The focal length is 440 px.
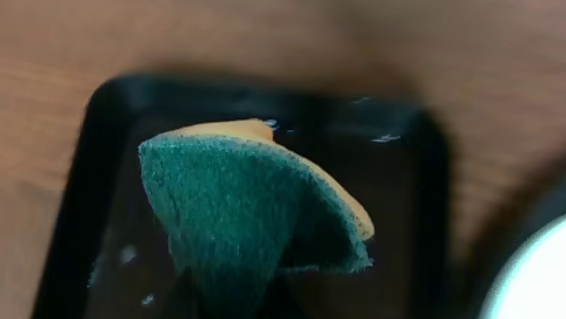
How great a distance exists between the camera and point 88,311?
23.5 cm

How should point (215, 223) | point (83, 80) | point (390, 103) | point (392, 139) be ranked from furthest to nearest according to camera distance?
point (83, 80) → point (392, 139) → point (390, 103) → point (215, 223)

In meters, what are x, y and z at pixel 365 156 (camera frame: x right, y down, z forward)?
(0.045, -0.002, 0.253)

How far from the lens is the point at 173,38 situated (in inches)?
10.96

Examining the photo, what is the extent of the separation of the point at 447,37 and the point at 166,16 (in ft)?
0.582

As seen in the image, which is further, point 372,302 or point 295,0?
point 295,0

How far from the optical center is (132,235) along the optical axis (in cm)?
24.5

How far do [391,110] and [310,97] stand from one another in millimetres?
41

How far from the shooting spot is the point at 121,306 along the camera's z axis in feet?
0.775

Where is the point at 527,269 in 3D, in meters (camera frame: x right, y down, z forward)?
(0.116, 0.052, 0.229)

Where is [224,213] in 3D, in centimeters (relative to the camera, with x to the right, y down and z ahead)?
(-1.1, 1.0, 8.5)

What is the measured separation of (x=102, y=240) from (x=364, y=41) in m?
0.195

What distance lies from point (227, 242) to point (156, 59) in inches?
8.62

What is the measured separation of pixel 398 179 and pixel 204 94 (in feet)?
0.379

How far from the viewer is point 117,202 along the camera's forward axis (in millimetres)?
250

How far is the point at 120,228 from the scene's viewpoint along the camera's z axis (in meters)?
0.246

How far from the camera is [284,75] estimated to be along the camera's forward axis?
27.0 cm

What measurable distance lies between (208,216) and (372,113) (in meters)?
0.161

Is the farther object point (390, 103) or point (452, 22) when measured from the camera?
point (452, 22)

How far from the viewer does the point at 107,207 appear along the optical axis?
0.247 meters

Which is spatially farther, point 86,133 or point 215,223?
point 86,133

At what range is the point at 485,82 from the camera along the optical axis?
10.46 inches

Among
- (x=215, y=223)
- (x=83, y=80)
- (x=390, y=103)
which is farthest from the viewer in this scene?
(x=83, y=80)
